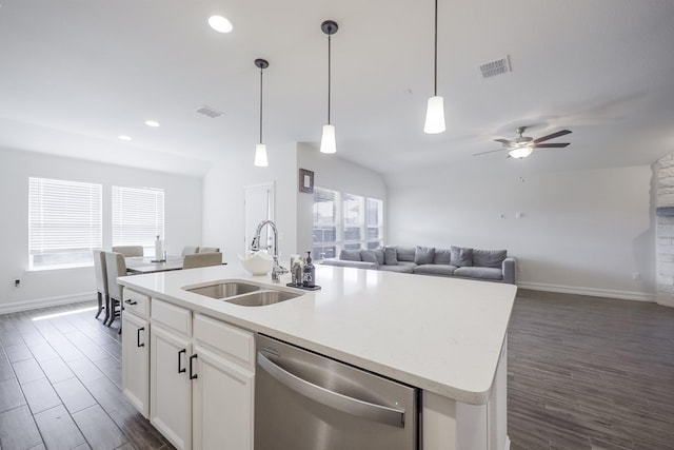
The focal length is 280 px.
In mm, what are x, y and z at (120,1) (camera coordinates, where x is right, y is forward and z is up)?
(-1394, 1788, 1439)

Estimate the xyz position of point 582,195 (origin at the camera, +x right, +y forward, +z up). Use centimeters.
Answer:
(472, 533, 57)

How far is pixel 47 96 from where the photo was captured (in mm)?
3004

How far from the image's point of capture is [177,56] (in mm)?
2342

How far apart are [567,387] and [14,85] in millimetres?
5817

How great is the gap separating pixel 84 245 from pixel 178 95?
3.64 metres

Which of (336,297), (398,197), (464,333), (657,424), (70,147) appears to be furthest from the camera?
(398,197)

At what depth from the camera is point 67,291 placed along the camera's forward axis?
461 centimetres

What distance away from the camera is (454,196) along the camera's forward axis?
6.58 meters

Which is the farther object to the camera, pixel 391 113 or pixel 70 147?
pixel 70 147

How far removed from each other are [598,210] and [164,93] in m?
7.20

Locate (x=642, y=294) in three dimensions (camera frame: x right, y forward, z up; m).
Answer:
(5.34, 4.85, -1.21)

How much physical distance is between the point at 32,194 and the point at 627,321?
29.1 ft

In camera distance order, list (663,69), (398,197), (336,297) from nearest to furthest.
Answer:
(336,297), (663,69), (398,197)

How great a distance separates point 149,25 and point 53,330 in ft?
12.3

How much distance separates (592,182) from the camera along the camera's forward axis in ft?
17.3

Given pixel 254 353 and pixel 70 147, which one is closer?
pixel 254 353

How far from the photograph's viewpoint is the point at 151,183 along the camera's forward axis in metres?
5.61

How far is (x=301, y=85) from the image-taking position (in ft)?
9.26

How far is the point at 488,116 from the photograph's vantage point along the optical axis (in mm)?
3508

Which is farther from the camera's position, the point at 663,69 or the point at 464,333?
the point at 663,69

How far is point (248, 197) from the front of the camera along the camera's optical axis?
534 cm

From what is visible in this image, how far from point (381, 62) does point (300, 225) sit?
9.14 feet
